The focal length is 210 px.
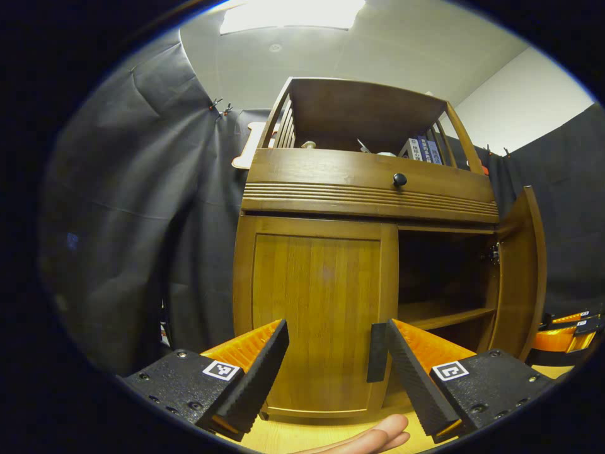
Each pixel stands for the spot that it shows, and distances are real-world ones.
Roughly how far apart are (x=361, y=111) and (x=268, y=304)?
2.398 ft

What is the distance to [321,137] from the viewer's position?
771 mm

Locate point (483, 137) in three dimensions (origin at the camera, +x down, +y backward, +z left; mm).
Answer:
(-800, -906, -1317)

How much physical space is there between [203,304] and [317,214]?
2.086ft

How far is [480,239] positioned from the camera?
349 millimetres

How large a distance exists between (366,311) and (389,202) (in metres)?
0.210

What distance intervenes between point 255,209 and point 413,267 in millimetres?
583

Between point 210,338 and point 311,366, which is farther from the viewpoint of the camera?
point 210,338

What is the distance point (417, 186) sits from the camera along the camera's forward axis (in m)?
0.325

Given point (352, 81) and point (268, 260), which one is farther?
point (352, 81)

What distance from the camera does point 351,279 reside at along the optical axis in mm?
289

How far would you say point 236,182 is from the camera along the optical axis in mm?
776

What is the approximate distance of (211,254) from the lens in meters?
0.707

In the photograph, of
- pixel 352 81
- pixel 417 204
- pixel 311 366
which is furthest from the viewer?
pixel 352 81

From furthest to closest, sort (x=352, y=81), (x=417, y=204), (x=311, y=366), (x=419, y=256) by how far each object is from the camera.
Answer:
1. (x=419, y=256)
2. (x=352, y=81)
3. (x=417, y=204)
4. (x=311, y=366)

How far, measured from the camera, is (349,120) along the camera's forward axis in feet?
2.140

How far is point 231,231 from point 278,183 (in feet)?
1.529

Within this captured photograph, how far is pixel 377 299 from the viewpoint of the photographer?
0.278 metres

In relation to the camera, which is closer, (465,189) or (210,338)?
(465,189)

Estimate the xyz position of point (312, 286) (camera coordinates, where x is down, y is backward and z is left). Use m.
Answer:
(0.101, -0.290, -0.013)

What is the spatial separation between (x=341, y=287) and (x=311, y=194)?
0.575 feet

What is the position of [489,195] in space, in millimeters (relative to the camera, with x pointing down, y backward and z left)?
(-88, -309, -422)

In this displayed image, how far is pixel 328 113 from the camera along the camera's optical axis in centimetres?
63.4
